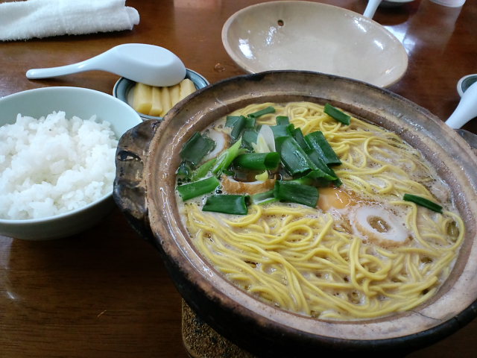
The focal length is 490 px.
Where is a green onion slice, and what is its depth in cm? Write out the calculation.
Location: (226, 204)
Edges: (203, 204), (246, 204)
Size in pixels = 246 - 203 = 43 px
Physical size ≈ 2.5 cm
Distance = focal length × physical size / size in pixels = 490 × 2.5 / 43 = 28.5 cm
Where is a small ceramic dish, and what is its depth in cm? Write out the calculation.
Location: (129, 84)
Edges: (112, 95), (206, 80)
Size in pixels = √((206 - 112)² + (95 - 80)²) = 95 px
Physical size ≈ 8.7 cm
Distance = focal length × physical size / size in pixels = 490 × 8.7 / 95 = 44.9 cm
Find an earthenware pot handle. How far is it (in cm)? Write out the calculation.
Location: (133, 176)
Edges: (136, 125), (136, 231)
Size in pixels = 231 - 125 = 106 px
Physical size ≈ 5.7 cm
Distance = focal length × physical size / size in pixels = 490 × 5.7 / 106 = 26.3 cm
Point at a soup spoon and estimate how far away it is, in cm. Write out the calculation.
Location: (126, 66)
Edges: (26, 73), (182, 64)
Size in pixels = √((182 - 26)² + (73 - 64)²) = 156 px
Physical size ≈ 14.3 cm
Distance = focal length × physical size / size in pixels = 490 × 14.3 / 156 = 44.9 cm
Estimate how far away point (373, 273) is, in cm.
26.7
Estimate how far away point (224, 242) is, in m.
0.274
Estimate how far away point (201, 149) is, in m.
0.311
